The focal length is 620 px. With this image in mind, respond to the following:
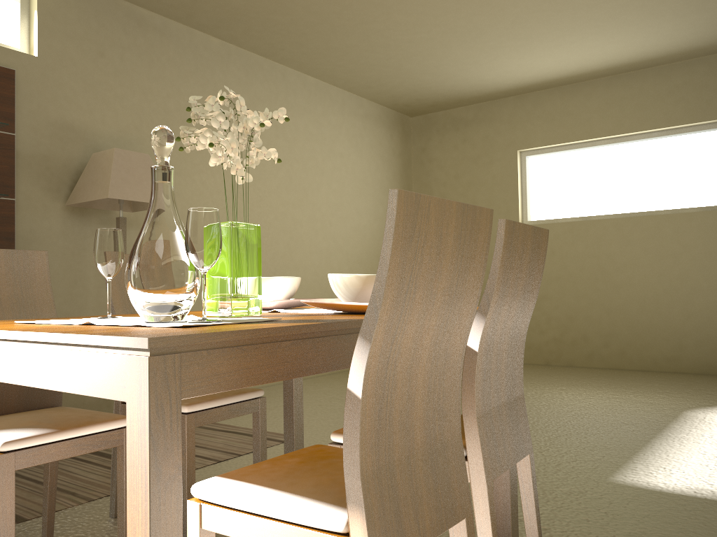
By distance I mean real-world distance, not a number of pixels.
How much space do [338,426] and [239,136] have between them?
8.32 ft

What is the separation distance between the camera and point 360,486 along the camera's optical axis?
1.02 metres

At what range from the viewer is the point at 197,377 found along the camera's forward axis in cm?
101

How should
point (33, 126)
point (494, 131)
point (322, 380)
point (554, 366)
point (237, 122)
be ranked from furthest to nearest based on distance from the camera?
point (494, 131) → point (554, 366) → point (322, 380) → point (33, 126) → point (237, 122)

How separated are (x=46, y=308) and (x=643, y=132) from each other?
5831 millimetres

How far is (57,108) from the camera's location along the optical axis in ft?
13.4

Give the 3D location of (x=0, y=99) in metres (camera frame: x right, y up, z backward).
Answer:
(-2.17, 1.03, -3.77)

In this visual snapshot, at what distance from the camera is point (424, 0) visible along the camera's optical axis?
461cm

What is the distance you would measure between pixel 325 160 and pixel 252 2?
201cm

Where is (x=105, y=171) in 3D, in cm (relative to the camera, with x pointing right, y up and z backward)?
(-159, 61, -389)

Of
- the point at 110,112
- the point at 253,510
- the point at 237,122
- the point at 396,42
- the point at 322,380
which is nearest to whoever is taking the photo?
the point at 253,510

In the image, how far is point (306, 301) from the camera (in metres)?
1.70

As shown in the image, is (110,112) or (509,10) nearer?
(110,112)

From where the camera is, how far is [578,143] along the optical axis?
662 centimetres

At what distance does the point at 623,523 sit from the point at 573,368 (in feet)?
14.3

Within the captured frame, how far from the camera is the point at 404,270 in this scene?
1030mm

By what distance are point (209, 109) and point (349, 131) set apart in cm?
514

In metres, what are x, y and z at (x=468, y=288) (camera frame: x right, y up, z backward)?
(0.22, -0.04, -1.23)

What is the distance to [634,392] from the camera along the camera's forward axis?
4.92 metres

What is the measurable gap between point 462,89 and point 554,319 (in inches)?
105

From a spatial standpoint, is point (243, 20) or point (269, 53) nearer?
point (243, 20)

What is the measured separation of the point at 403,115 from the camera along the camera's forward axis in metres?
7.61

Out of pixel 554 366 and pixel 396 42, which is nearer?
pixel 396 42
